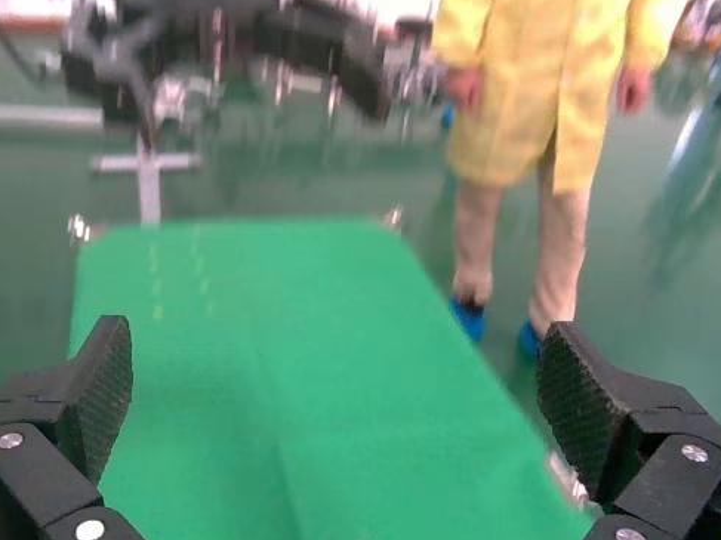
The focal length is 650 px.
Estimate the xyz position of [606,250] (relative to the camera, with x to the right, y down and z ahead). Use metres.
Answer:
(0.861, -0.065, 2.380)

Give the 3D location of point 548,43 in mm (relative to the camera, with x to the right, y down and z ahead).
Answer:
(359, -437, 1309)

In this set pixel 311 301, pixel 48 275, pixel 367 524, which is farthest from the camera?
pixel 48 275

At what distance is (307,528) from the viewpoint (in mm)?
623

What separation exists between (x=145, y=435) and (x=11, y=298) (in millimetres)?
1220

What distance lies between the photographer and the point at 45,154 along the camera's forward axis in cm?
230.3

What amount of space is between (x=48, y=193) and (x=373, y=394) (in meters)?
1.755

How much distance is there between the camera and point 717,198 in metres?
2.684

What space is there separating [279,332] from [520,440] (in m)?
0.325

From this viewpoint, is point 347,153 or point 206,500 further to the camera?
point 347,153

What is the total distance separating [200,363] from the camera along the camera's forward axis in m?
0.790

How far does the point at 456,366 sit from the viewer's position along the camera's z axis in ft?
2.676

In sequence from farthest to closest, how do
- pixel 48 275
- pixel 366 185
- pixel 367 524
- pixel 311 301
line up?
pixel 366 185, pixel 48 275, pixel 311 301, pixel 367 524

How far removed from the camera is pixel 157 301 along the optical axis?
881 mm

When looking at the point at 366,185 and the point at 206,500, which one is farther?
the point at 366,185

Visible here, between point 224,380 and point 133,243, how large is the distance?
0.336 meters

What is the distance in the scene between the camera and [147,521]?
615 millimetres

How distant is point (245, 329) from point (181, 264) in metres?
0.179

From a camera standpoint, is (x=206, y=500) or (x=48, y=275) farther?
(x=48, y=275)

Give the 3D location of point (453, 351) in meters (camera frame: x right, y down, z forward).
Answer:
(0.117, 0.105, 0.838)

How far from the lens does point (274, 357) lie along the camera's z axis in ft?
2.648

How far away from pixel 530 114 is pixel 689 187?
1661 millimetres

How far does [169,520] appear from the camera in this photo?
2.030ft
